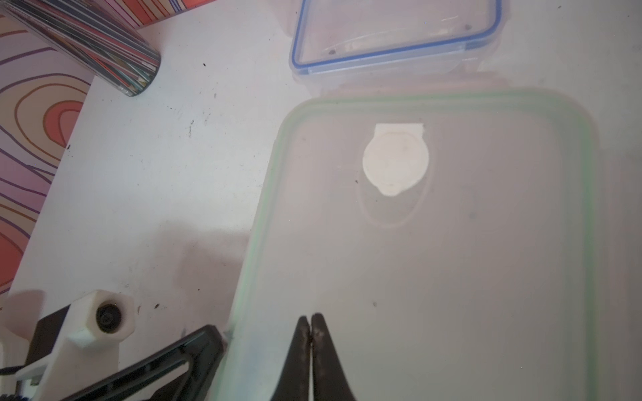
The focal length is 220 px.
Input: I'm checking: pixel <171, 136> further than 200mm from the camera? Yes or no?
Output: yes
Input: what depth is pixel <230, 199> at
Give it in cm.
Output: I'd estimate 23.0cm.
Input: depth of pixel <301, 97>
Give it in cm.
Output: It's about 22.8cm away.
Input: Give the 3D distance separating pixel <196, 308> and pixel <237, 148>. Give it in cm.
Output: My estimate is 15.4cm.
